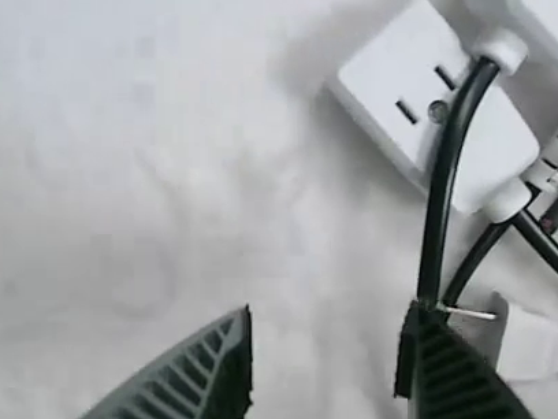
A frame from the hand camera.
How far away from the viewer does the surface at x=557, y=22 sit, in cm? It's about 13.1 cm away.
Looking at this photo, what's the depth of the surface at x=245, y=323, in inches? The surface at x=245, y=323 sits about 4.9 in away.
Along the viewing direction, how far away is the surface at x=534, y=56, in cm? 13.9 cm from the camera.
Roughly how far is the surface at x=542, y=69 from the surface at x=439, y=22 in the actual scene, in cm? It's about 3.1 cm.
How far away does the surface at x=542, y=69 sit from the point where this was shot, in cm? Close to 14.7 cm.
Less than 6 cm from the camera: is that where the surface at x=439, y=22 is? no
